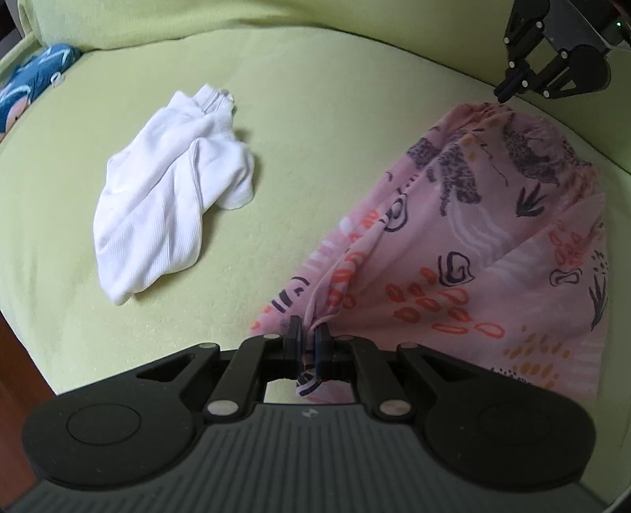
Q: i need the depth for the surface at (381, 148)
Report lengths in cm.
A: 25.9 cm
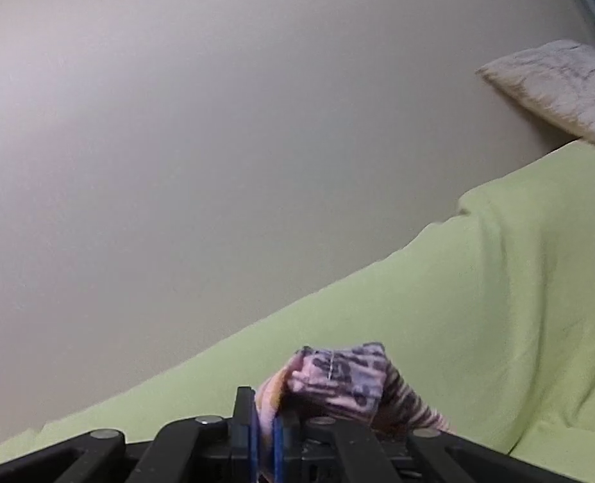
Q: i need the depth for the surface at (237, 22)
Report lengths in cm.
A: 109.0 cm
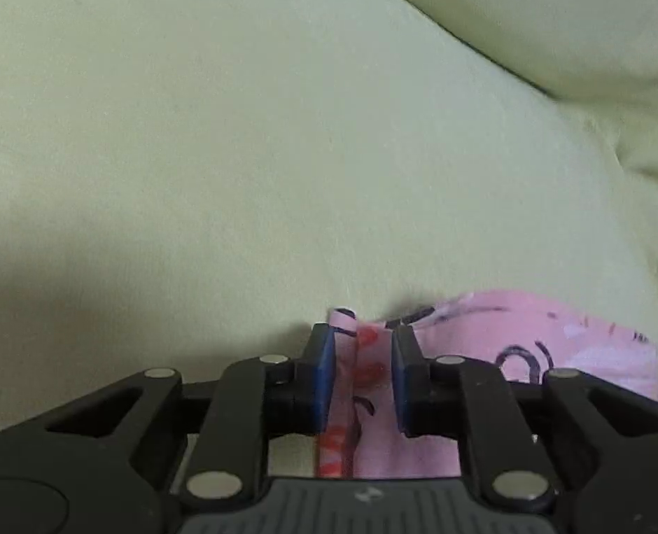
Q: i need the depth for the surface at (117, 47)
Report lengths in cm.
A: 18.3 cm
